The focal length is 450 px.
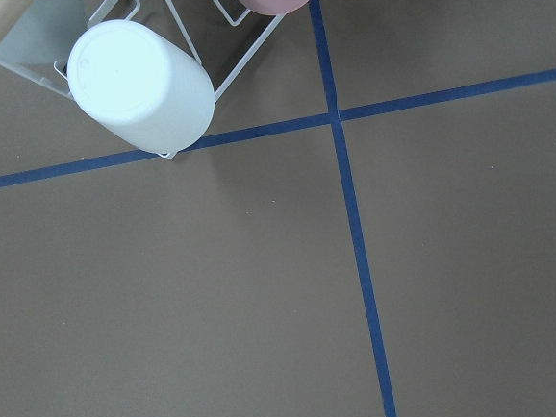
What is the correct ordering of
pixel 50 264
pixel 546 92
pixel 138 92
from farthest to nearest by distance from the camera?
pixel 50 264
pixel 546 92
pixel 138 92

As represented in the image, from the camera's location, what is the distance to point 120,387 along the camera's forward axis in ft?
1.361

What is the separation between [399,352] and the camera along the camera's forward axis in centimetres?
39.8

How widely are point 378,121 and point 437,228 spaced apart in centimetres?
10.8

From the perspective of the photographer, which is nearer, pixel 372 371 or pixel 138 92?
pixel 138 92

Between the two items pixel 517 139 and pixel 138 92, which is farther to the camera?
pixel 517 139

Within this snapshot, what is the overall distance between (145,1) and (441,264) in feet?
1.165

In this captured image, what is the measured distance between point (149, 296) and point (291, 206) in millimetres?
154

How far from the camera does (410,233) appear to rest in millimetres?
395

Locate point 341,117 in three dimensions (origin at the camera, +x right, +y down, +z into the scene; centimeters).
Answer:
(5.7, -8.1, 39.7)

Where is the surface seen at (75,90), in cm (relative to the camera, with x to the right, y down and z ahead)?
(-10.9, -6.4, 24.3)

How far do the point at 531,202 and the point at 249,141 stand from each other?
25.3 cm

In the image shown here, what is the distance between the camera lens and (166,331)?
1.348ft

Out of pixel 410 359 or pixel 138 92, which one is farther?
pixel 410 359

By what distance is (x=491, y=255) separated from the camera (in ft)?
1.282

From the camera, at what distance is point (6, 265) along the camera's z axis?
1.376 feet

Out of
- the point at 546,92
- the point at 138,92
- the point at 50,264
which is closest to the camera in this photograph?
the point at 138,92

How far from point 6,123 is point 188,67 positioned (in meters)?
0.246

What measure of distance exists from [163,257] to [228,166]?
102 millimetres

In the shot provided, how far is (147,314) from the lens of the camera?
412mm

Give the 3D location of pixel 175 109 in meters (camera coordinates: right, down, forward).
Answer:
(-0.060, -0.058, 0.261)

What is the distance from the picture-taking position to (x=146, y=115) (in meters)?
0.245

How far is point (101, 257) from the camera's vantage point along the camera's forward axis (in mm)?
413
